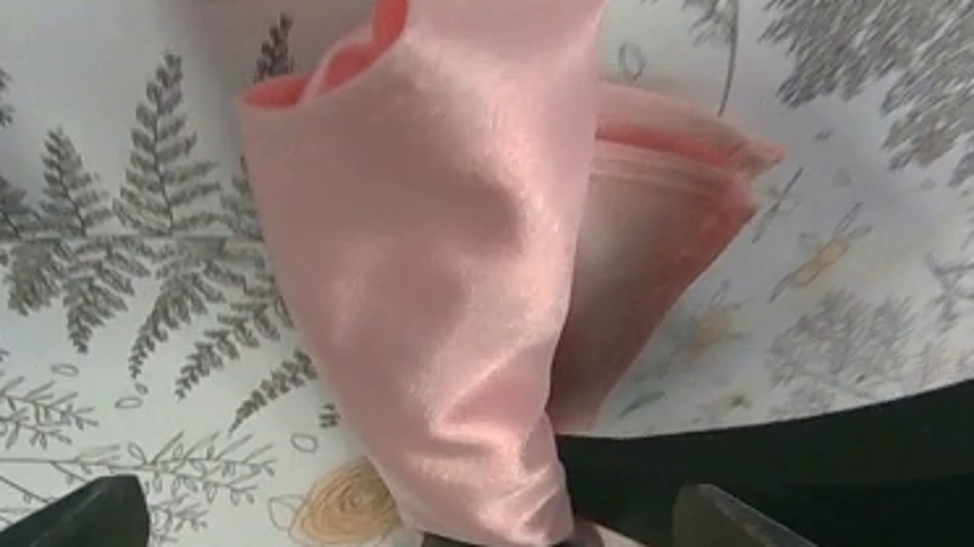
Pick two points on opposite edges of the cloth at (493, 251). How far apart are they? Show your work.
Actual span ~ 8.7 cm
Edges: (322, 378), (690, 106)
Apparent span = sqrt((690 - 322)**2 + (378 - 106)**2) = 458 px
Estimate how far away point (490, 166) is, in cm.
14.2
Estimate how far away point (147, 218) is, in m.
0.173
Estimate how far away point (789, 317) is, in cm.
28.0
